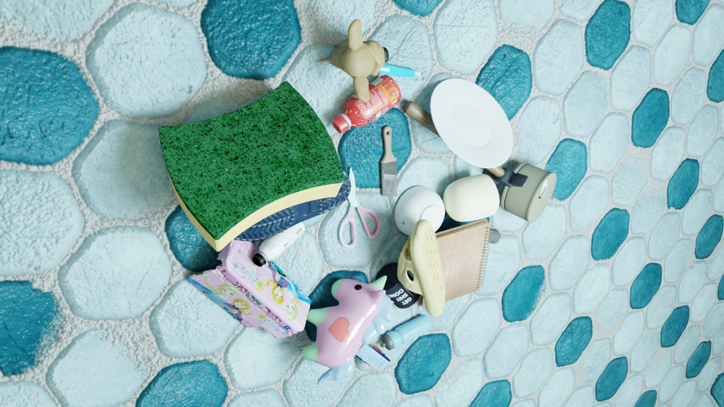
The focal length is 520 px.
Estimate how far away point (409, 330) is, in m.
1.186
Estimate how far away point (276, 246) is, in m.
0.929
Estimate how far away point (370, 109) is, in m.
0.938
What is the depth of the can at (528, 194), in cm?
121.8
